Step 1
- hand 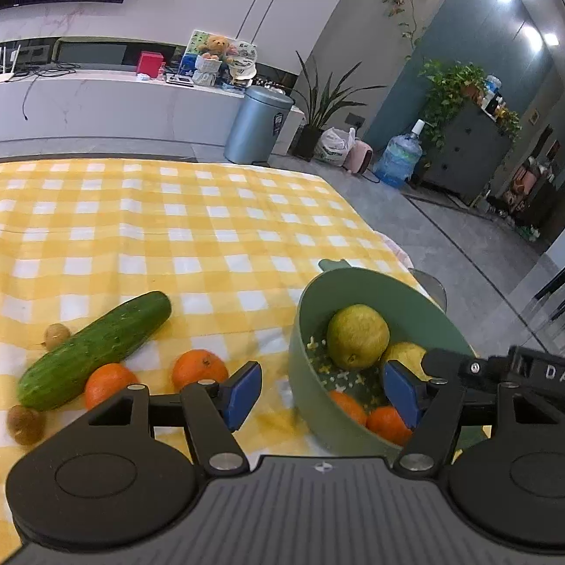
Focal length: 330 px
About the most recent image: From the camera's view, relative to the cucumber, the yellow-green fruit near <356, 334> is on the right.
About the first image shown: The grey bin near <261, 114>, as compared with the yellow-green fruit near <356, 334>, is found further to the left in the image.
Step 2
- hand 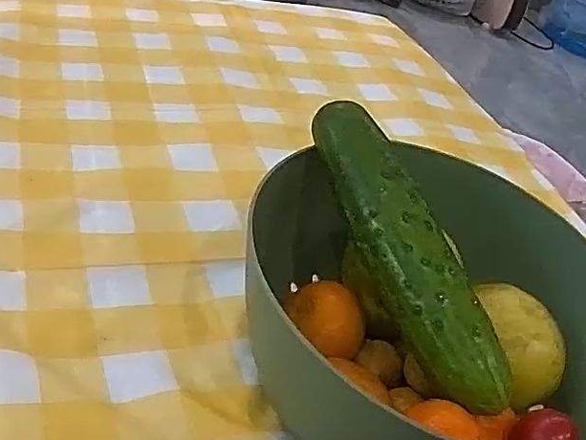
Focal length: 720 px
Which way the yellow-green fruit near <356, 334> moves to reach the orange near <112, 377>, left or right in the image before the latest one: left.
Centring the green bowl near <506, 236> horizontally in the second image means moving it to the left.
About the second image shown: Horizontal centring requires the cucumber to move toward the left.
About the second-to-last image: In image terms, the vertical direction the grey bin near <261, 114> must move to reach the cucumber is down.
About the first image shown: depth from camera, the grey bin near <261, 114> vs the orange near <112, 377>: farther
